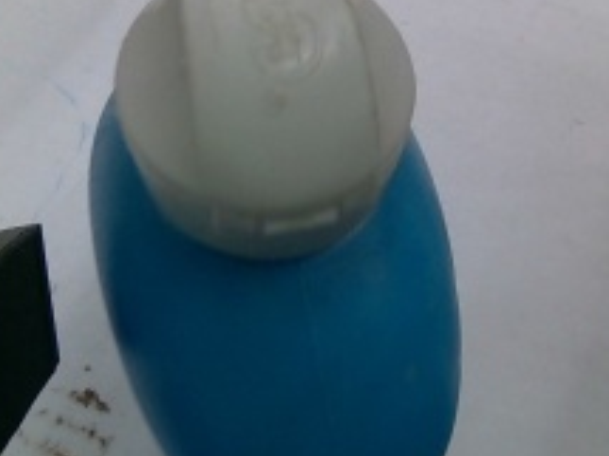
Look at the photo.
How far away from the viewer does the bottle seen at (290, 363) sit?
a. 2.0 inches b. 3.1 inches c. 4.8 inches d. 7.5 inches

c

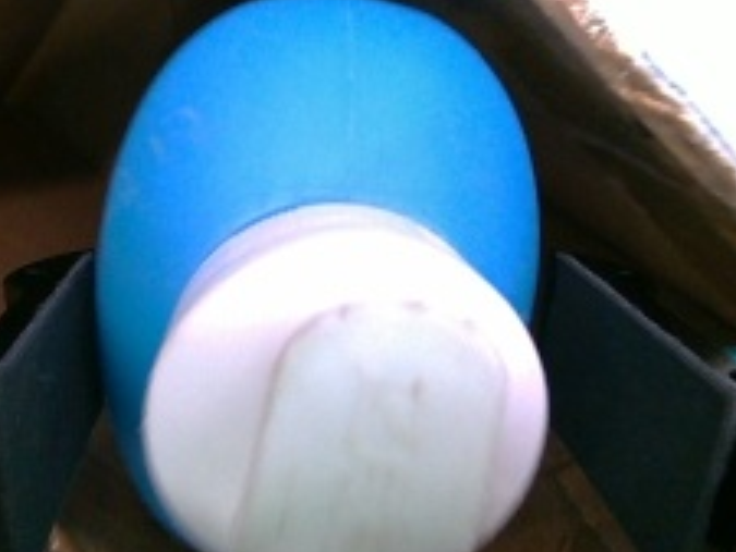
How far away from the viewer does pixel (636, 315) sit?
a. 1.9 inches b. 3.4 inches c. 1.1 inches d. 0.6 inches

b

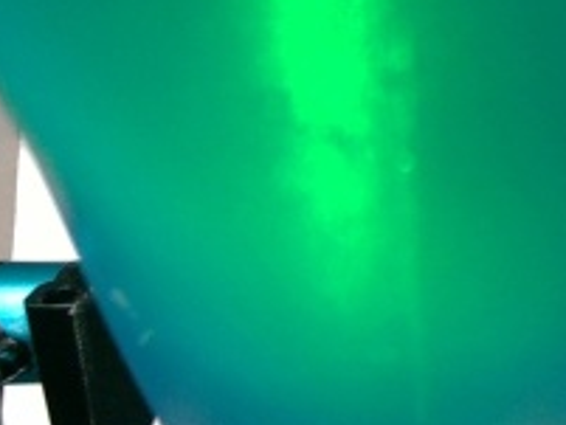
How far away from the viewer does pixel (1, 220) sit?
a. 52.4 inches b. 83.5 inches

a

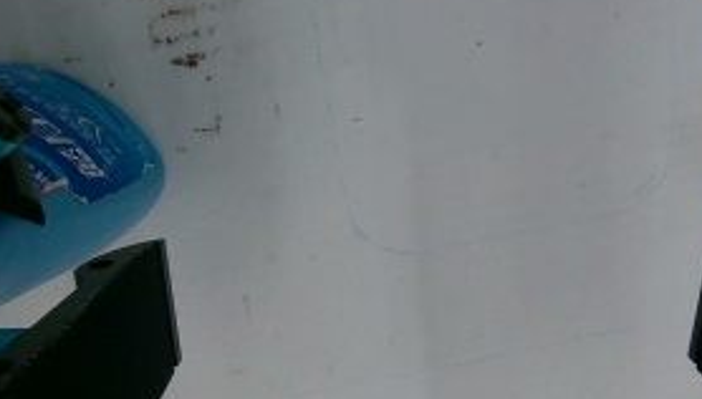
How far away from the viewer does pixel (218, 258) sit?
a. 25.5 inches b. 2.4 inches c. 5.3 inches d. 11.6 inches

d

